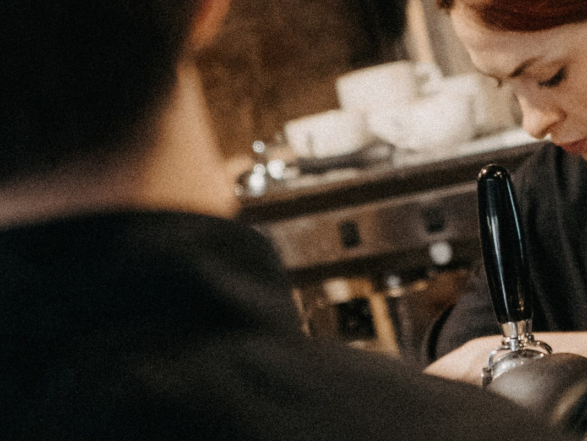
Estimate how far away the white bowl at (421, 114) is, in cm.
322.0
